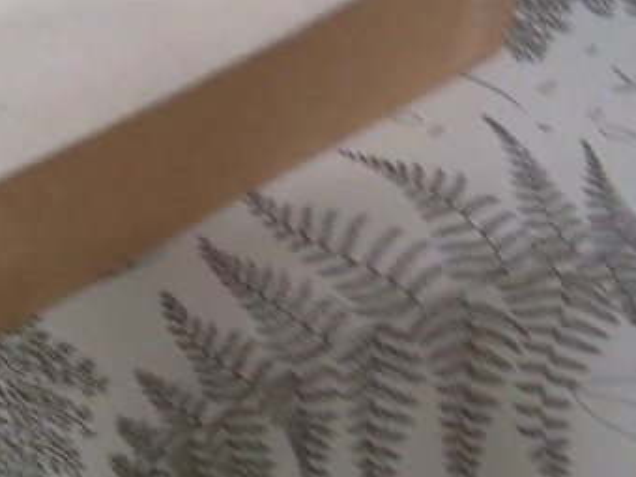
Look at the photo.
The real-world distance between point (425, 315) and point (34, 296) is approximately 3.7 inches.
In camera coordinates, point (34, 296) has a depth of 6.6 inches.
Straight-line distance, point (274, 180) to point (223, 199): 0.8 inches.
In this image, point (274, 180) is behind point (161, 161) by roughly 1.8 inches.
